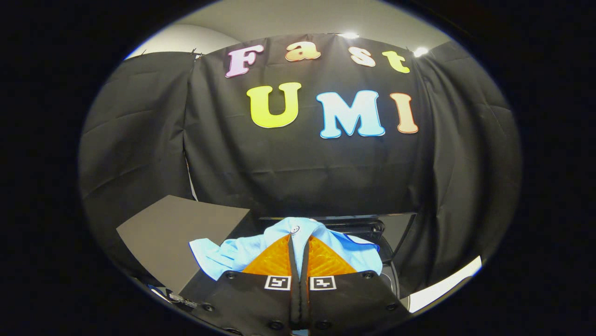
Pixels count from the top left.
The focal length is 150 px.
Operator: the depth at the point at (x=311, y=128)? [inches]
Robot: 31.3
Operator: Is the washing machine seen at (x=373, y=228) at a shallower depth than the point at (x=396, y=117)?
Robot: yes
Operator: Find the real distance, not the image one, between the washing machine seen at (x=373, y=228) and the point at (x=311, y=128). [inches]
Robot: 26.5
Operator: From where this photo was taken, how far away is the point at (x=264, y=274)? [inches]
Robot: 2.8
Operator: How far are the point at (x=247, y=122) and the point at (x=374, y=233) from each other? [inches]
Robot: 34.8
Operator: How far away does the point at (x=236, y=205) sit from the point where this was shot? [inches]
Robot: 37.6
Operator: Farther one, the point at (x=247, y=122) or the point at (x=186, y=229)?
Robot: point at (x=247, y=122)
